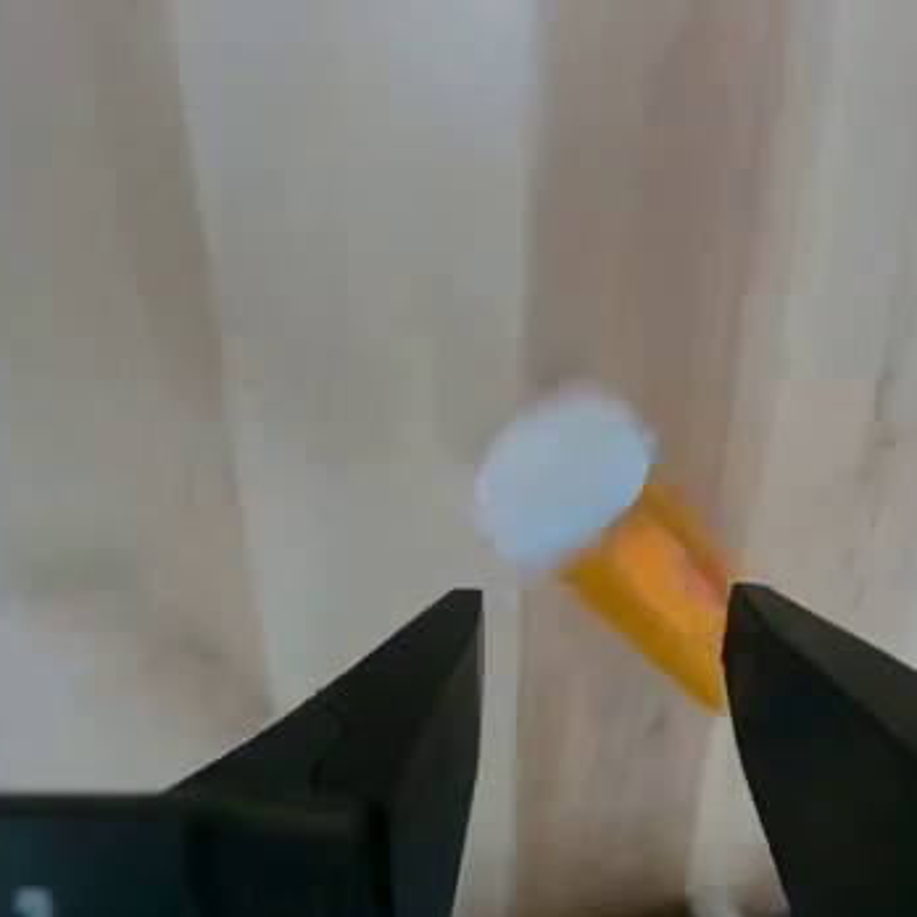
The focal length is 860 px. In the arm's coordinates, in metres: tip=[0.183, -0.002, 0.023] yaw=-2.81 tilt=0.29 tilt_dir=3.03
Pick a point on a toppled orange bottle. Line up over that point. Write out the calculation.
Toppled orange bottle: at (644, 586)
Going straight down, the gripper lands at: (542, 507)
Offset right in the picture ≈ 0.018 m
Offset up in the picture ≈ -0.016 m
Picture right, in the arm's axes = (cos(yaw), sin(yaw)) = (cos(-2.81), sin(-2.81)) = (-0.946, -0.326)
Picture up, in the arm's axes = (-sin(yaw), cos(yaw)) = (0.326, -0.946)
Move = offset right × picture right + offset up × picture up = 0.018 × (-0.946, -0.326) + (-0.016) × (0.326, -0.946) = (-0.022, 0.009) m
Target = tip + move = (0.183, -0.002) + (-0.022, 0.009) = (0.161, 0.007) m
Length of the move = √((-0.022)² + 0.009²) = 0.024 m
Lined up before moving (within 0.02 m)? 0.024 ≥ 0.02, so no
